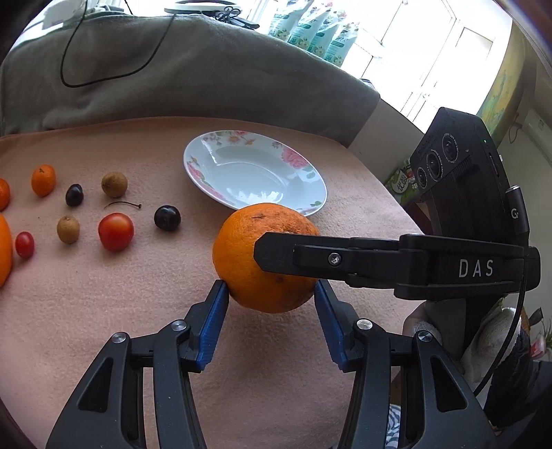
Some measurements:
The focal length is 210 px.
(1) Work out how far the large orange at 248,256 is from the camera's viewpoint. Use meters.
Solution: 0.110 meters
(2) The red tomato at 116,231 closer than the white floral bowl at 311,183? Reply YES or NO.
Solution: YES
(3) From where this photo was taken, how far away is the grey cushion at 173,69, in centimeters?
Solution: 21.5 centimeters
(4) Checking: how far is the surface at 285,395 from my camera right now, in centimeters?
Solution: 11.7 centimeters
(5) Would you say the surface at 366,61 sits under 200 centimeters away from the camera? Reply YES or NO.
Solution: YES
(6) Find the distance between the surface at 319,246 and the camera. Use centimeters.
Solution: 8.7 centimeters
